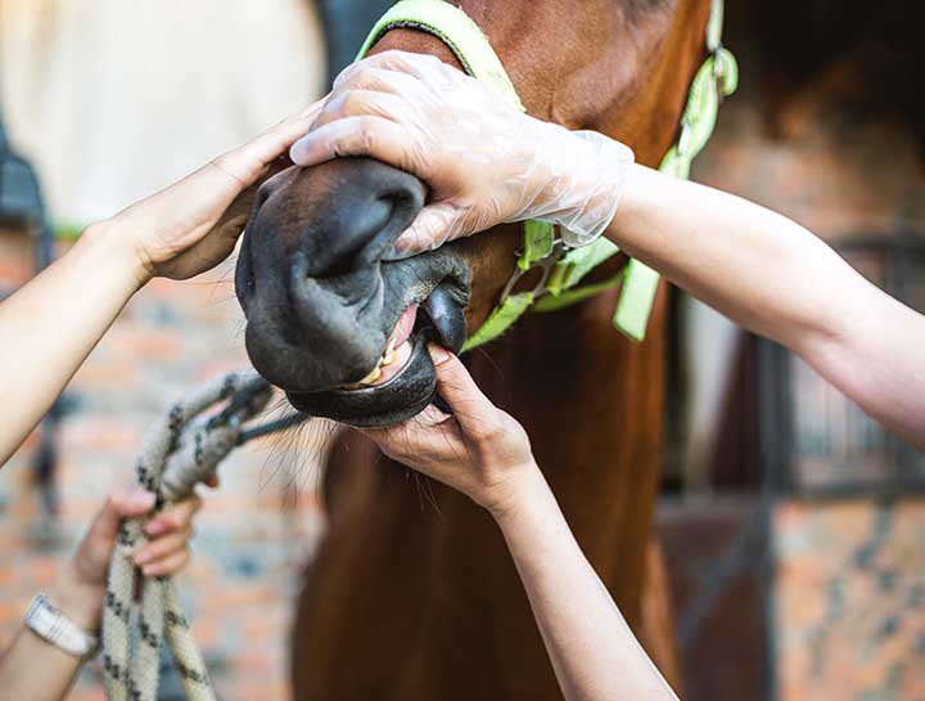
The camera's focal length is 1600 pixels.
Which has more distance from the camera: the lead rope at <170, 484> or the clear latex glove?

the lead rope

check: width of the clear latex glove < 5 centimetres?

no

Work out how far the wristwatch is from the camera's viewpoint. Round it. Say it as you would aloud.

one hundred sixteen centimetres

